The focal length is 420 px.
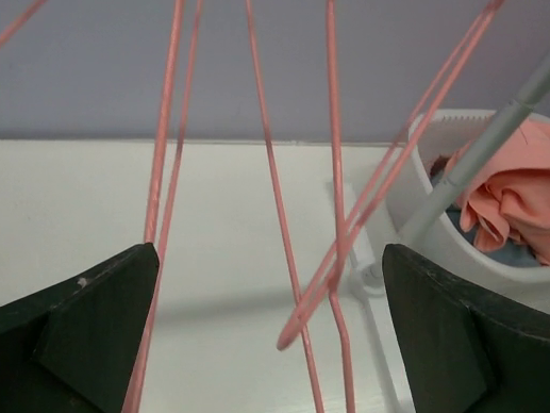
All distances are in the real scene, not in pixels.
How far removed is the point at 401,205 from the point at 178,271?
0.35 metres

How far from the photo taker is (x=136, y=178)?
627mm

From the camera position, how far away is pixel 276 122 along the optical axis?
0.70 m

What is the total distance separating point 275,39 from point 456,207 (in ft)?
1.12

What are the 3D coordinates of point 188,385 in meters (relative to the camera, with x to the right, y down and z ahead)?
(-0.099, 0.206, 0.478)

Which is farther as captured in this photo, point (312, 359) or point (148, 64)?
point (148, 64)

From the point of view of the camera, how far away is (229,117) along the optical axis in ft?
2.20

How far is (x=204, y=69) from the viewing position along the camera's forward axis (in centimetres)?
59.0

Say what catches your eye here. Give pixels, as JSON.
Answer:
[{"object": "pink hangers", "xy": [156, 177]}]

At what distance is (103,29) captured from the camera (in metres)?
0.52

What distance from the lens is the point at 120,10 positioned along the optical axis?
19.69 inches

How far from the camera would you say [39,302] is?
93 millimetres

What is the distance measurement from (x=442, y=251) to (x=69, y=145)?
0.56 meters

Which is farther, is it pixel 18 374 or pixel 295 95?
pixel 295 95

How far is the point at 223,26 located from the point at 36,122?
0.31m

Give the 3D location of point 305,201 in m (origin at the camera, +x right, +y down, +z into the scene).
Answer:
(0.050, -0.008, 0.669)

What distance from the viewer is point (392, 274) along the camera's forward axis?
0.459ft

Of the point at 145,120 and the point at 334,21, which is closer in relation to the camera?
the point at 334,21
